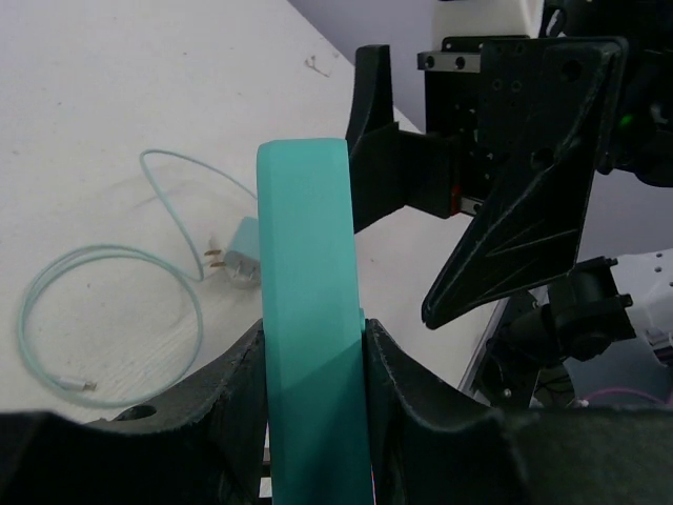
The surface at (496,314) has a depth from the camera of 542 millimeters.
The camera's distance to the surface at (516,278) is greater than its distance to the surface at (599,94) by 39 millimeters.
In camera coordinates, the surface at (450,52) has a depth of 214 millimeters.
The camera is separated from the surface at (419,268) by 514 millimeters.
Between the surface at (473,58) and the surface at (334,218), the one that lies farther from the camera is the surface at (473,58).
distance from the surface at (450,52) to the surface at (496,314) is roughly 404 millimeters
